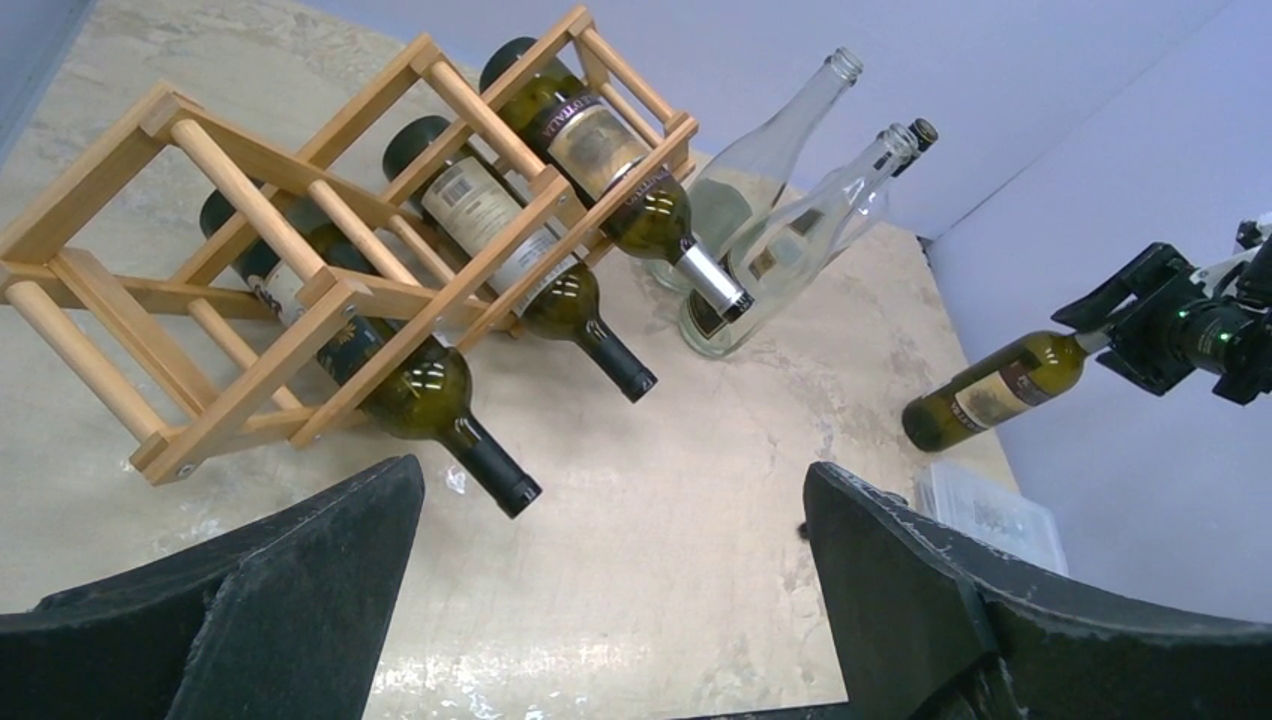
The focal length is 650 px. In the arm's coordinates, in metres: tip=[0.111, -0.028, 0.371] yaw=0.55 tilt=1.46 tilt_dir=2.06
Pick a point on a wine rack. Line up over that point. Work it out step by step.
Wine rack: pixel (54, 281)
Spot straight below the gripper: (368, 685)
Offset right in the picture ≈ -0.197 m
Offset up in the picture ≈ 0.138 m
Picture right, in the arm's axes = (cos(yaw), sin(yaw)) = (cos(0.55), sin(0.55)) = (0.853, 0.523)
Picture up, in the arm's axes = (-sin(yaw), cos(yaw)) = (-0.523, 0.853)
Move = offset right × picture right + offset up × picture up = -0.197 × (0.853, 0.523) + 0.138 × (-0.523, 0.853) = (-0.240, 0.015) m
Target = tip + move = (0.111, -0.028) + (-0.240, 0.015) = (-0.129, -0.013) m
Length of the move = √((-0.240)² + 0.015²) = 0.240 m
Already lined up (within 0.02 m)? 0.240 ≥ 0.02, so no
